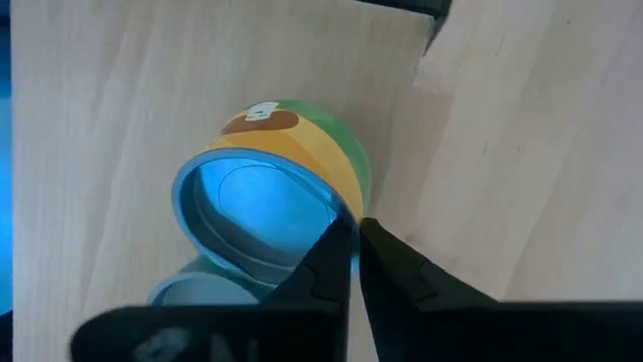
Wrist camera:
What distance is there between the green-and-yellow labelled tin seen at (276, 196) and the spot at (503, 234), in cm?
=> 23.5 cm
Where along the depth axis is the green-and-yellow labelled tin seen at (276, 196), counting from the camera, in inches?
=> 4.3 in
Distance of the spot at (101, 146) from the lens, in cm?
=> 16.0 cm
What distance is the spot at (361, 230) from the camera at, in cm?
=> 9.5 cm
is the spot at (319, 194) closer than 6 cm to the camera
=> No
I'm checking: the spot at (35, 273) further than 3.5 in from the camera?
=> Yes
